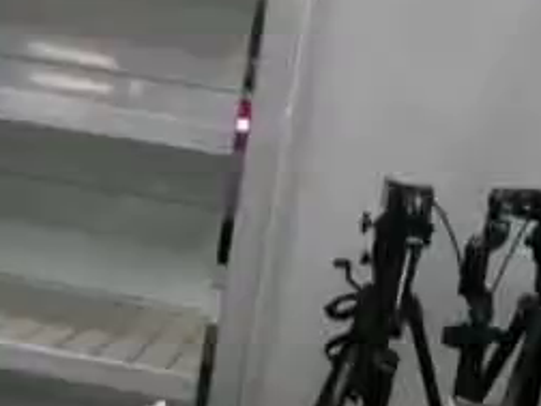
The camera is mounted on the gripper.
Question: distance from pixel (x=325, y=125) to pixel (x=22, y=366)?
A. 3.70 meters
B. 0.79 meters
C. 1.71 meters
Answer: B. 0.79 meters

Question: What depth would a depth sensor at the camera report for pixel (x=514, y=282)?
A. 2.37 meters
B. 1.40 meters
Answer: B. 1.40 meters

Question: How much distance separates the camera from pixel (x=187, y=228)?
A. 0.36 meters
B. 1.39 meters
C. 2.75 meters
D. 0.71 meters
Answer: B. 1.39 meters

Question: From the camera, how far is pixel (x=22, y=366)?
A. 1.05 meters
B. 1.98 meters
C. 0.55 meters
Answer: A. 1.05 meters

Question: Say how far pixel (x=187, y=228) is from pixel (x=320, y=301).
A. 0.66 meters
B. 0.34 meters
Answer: B. 0.34 meters

